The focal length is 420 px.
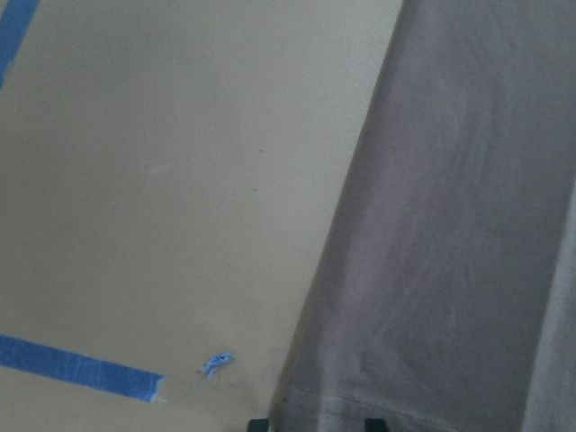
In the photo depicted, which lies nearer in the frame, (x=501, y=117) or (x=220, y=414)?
(x=220, y=414)

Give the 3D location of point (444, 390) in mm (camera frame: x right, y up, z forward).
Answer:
(66, -72, 176)

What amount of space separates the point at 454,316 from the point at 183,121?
14.0cm

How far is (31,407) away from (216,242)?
8.7 centimetres

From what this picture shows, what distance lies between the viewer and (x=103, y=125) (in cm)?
16.1

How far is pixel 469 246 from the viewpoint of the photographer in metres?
0.185

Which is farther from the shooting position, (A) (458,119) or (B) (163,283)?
(A) (458,119)

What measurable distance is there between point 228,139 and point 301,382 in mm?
102

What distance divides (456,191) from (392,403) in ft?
0.311

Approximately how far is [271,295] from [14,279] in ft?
0.307

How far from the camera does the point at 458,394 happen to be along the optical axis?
0.177 metres

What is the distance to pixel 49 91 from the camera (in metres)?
0.159

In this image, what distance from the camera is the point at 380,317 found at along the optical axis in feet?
0.571

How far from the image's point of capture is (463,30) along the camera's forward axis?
195mm

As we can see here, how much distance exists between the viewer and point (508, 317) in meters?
0.185

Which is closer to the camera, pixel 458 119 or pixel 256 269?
pixel 256 269

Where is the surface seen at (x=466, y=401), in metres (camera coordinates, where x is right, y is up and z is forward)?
(0.076, -0.078, 0.177)

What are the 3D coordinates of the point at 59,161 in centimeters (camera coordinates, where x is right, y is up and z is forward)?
(-8.6, 2.1, 15.7)

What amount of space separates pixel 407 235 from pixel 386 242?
0.010 metres

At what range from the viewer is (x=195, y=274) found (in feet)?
0.532

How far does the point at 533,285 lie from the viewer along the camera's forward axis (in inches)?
7.43
